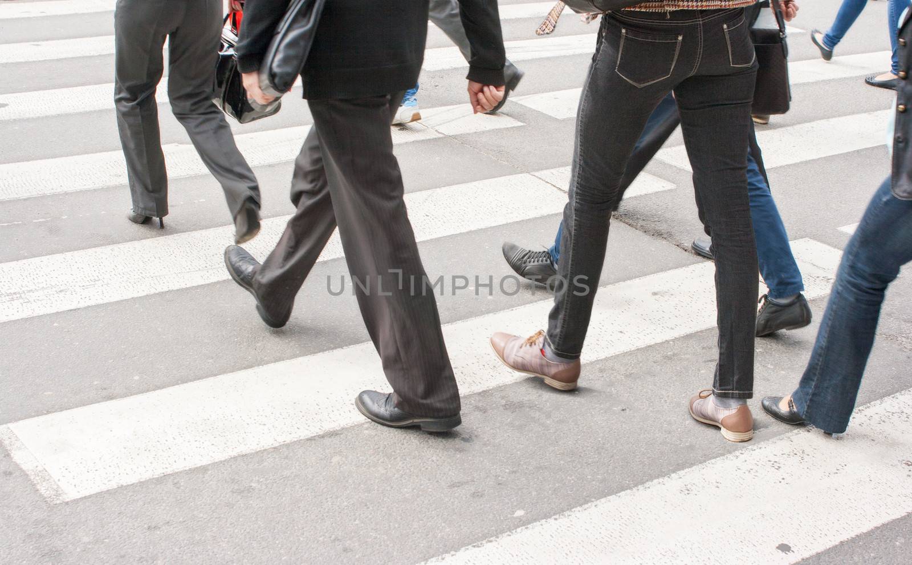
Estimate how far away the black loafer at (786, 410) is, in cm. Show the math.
Edges: (761, 400), (806, 424)
Actual size parallel to the image plane ≈ 17.6 cm
Size in the image = √((806 - 761)² + (424 - 400)²) = 51 px
Focal length ≈ 930 px
Distance = focal length · actual size / size in the image = 930 · 17.6 / 51 = 320.9 cm
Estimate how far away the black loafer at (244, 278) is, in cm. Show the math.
Edges: (228, 246), (285, 325)
Actual size parallel to the image plane ≈ 40.6 cm
Size in the image = √((285 - 228)² + (325 - 246)²) = 97 px
Distance = focal length · actual size / size in the image = 930 · 40.6 / 97 = 389.3 cm
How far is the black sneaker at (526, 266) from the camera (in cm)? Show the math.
Edges: (503, 256), (556, 268)
Actual size parallel to the image plane ≈ 25.0 cm
Size in the image = √((556 - 503)² + (268 - 256)²) = 54 px
Distance = focal length · actual size / size in the image = 930 · 25.0 / 54 = 430.6 cm
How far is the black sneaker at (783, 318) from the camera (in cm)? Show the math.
Edges: (756, 315), (812, 315)
Actual size parallel to the image plane ≈ 22.7 cm
Size in the image = 812 - 756 = 56 px
Distance = focal length · actual size / size in the image = 930 · 22.7 / 56 = 377.0 cm
